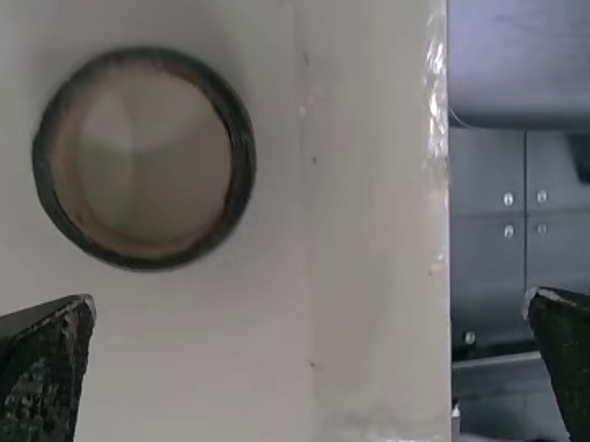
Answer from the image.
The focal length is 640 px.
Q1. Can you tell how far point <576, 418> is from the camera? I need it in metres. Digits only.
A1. 0.093

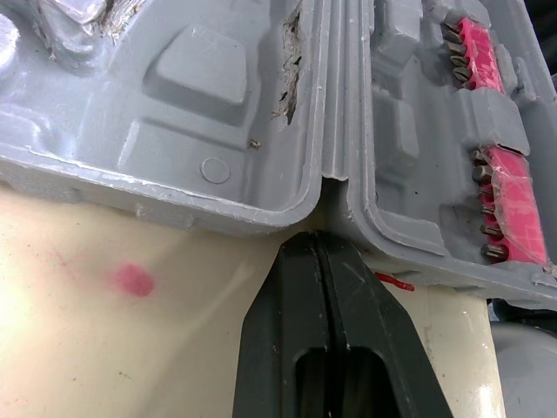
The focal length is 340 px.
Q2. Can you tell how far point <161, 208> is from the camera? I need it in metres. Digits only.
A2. 0.072

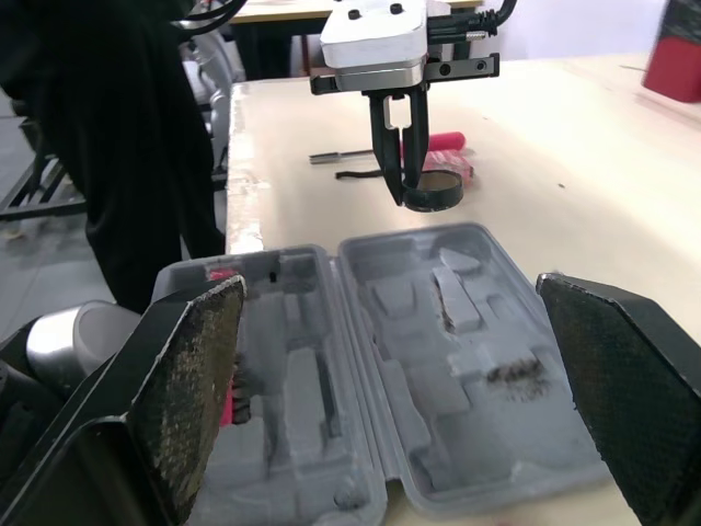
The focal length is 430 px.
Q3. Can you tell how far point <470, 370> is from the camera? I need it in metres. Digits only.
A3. 0.243

